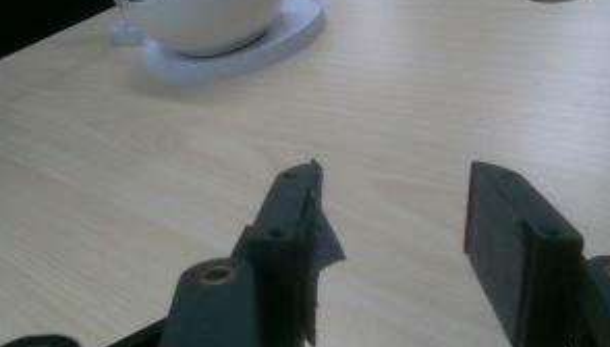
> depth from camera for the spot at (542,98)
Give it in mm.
around 239 millimetres
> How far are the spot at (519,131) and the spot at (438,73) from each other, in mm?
around 81 millimetres
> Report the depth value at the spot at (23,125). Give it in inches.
around 14.9 inches
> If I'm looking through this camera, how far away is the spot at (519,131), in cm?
around 22.3 centimetres
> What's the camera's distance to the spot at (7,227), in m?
around 0.273 metres
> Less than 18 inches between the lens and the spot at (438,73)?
yep
